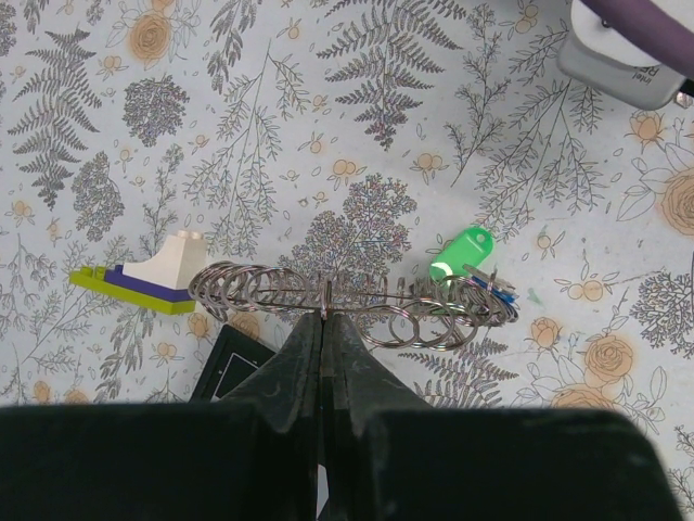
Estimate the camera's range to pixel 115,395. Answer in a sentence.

Looking through the camera, pixel 115,395 is about 384mm away.

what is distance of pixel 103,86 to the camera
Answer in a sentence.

From where the picture was taken, pixel 103,86 is about 390mm away.

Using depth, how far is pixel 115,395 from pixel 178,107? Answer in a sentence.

The direct distance between pixel 115,395 and pixel 178,107 works out to 243mm.

